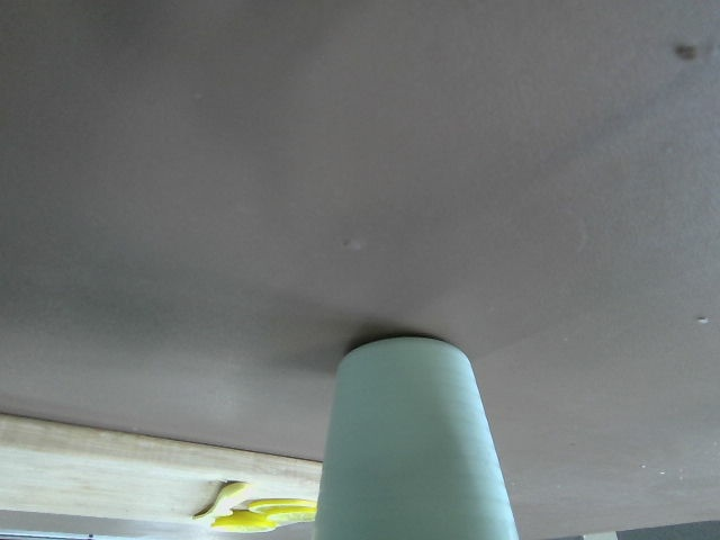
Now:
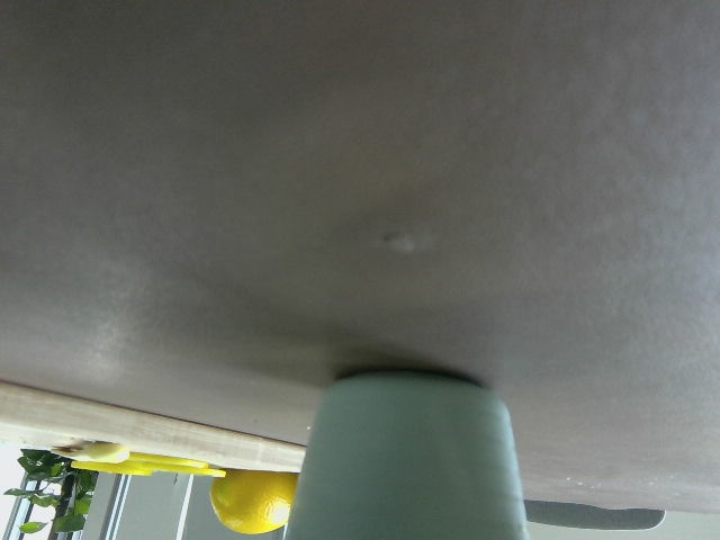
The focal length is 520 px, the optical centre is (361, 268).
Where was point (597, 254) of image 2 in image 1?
[443, 227]
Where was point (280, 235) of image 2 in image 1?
[298, 255]
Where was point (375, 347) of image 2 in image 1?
[381, 325]
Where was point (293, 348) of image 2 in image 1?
[335, 340]
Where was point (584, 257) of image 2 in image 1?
[438, 230]
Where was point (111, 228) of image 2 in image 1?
[222, 272]
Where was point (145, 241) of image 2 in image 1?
[238, 276]
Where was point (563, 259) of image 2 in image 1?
[430, 234]
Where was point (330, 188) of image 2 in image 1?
[309, 224]
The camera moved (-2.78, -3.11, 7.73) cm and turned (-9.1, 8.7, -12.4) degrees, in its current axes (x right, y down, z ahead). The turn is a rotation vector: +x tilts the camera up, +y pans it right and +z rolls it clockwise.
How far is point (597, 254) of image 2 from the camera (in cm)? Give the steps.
Match in image 1: (443, 227)
Lens distortion: small
Without the rotation = (443, 227) rotated by (9.1, -8.7, 12.4) degrees = (381, 154)
Disparity in x = 381 − 597 = -216 px
Pixels from centre = 381 − 361 = 20 px
Depth = (focal length × move right − pixels from centre × move ahead) / disparity = (520 × (-2.78) − 20 × 7.73) / (-216) = (-1445.6 − 154.6) / (-216) = -1600.2 / (-216) = 7.4 cm
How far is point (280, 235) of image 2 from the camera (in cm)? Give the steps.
Match in image 1: (298, 255)
Lens distortion: small
Without the rotation = (298, 255) rotated by (9.1, -8.7, 12.4) degrees = (228, 147)
Disparity in y = 147 − 235 = -88 px
Pixels from centre = 147 − 268 = -121 px
Depth = (focal length × move down − pixels from centre × move ahead) / disparity = (520 × (-3.11) − (-121) × 7.73) / (-88) = (-1617.2 − (-935.33)) / (-88) = -681.87 / (-88) = 7.7 cm
